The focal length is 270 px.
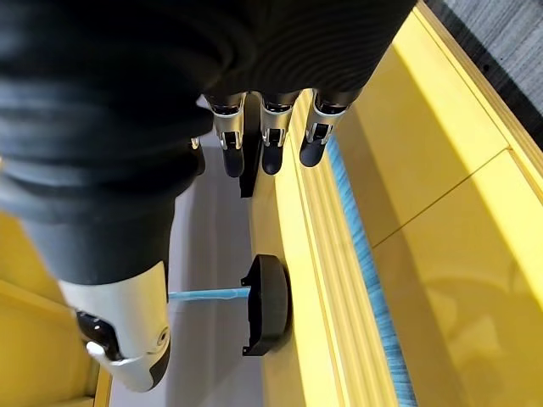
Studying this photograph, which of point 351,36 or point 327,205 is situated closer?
point 351,36

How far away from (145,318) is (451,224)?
0.595 metres

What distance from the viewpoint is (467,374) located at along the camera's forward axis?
46.5 centimetres

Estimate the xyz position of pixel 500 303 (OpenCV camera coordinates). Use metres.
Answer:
(0.377, 0.137, 0.418)

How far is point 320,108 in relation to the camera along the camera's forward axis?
0.125m

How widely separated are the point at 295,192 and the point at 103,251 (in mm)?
231

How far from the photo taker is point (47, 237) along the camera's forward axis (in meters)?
0.058

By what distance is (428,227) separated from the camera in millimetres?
569

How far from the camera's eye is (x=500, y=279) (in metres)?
0.423

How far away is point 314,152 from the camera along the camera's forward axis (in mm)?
160

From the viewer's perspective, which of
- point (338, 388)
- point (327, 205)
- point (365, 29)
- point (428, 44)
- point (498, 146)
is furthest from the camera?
point (428, 44)

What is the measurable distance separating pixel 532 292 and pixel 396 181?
13.87 inches

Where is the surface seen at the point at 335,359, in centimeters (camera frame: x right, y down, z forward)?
(5.7, 10.5, 19.9)

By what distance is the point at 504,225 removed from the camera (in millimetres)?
421

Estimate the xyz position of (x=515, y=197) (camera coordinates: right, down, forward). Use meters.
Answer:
(0.389, -0.028, 0.406)

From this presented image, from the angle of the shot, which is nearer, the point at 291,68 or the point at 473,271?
the point at 291,68

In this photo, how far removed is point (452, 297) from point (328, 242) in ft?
1.394

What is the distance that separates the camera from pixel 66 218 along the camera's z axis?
5.5cm

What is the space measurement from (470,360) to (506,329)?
96 mm

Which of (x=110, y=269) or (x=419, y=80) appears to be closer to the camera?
(x=110, y=269)

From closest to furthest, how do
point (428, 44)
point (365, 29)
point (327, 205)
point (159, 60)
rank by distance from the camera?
1. point (159, 60)
2. point (365, 29)
3. point (327, 205)
4. point (428, 44)

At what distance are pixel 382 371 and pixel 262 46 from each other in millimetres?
221

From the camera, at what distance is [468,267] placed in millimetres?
477
